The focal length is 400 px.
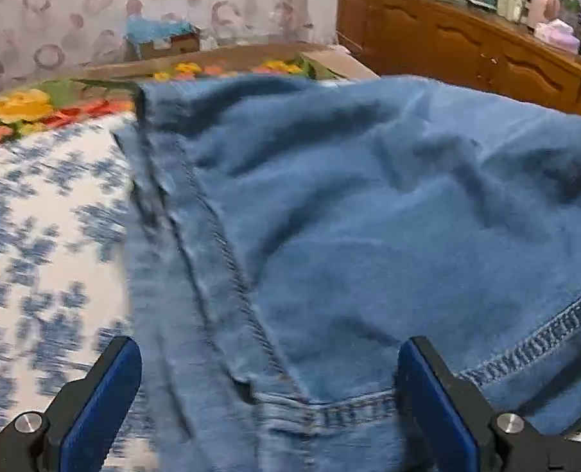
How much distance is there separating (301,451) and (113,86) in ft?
4.021

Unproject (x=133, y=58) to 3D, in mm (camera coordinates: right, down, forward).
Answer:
(-707, -821, 1590)

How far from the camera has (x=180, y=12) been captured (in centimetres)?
165.8

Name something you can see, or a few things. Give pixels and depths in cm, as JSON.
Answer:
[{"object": "cluttered wooden dresser", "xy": [504, 49], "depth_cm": 114.2}, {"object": "blue-and-white floral sheet", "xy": [22, 261], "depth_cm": 20.5}]

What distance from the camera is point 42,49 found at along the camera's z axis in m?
1.470

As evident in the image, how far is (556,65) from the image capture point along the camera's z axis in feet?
3.217

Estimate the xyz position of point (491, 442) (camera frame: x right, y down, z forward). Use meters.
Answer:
(0.042, 0.042, 0.066)

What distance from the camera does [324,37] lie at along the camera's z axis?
1995 millimetres

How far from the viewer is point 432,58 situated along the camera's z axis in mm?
1467

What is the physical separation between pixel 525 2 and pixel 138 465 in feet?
5.875

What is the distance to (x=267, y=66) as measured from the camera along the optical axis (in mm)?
1230

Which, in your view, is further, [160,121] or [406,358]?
[160,121]

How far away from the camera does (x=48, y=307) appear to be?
18.3 cm

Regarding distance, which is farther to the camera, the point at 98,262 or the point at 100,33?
the point at 100,33

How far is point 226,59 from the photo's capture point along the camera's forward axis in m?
1.277

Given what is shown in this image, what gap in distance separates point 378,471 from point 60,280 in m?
0.190

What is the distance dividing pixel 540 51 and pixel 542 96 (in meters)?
0.151
